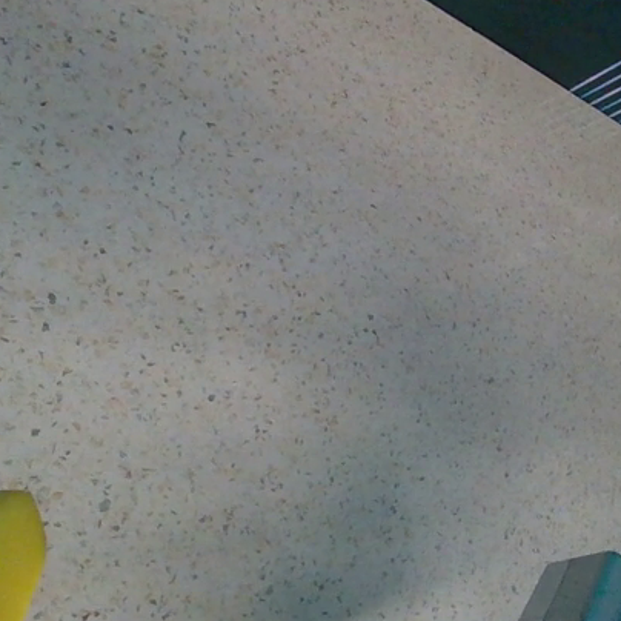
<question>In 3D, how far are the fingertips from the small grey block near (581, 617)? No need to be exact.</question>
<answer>About 10 centimetres</answer>
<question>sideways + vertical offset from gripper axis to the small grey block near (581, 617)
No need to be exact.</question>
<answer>7 centimetres right and 7 centimetres down</answer>
